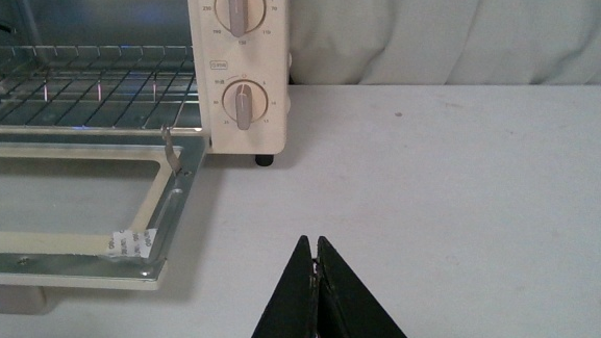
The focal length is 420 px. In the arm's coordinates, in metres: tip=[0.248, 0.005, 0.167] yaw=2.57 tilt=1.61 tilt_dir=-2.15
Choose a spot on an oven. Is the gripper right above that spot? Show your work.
Oven: at (242, 55)
Going straight down, the gripper lands: below the image
Gap right in the image ≈ -0.028 m
Gap up in the image ≈ 0.229 m
Image right, in the arm's axes = (cos(yaw), sin(yaw)) = (cos(2.57), sin(2.57)) = (-0.841, 0.541)
Image up, in the arm's axes = (-sin(yaw), cos(yaw)) = (-0.541, -0.841)
Move = gap right * image right + gap up * image up = -0.028 * (-0.841, 0.541) + 0.229 * (-0.541, -0.841) = (-0.100, -0.208) m
Target = tip + move = (0.248, 0.005) + (-0.100, -0.208) = (0.148, -0.203) m
Length of the move = sqrt((-0.100)^2 + (-0.208)^2) = 0.231 m
Lined up (within 0.02 m)? 0.231 >= 0.02, so no
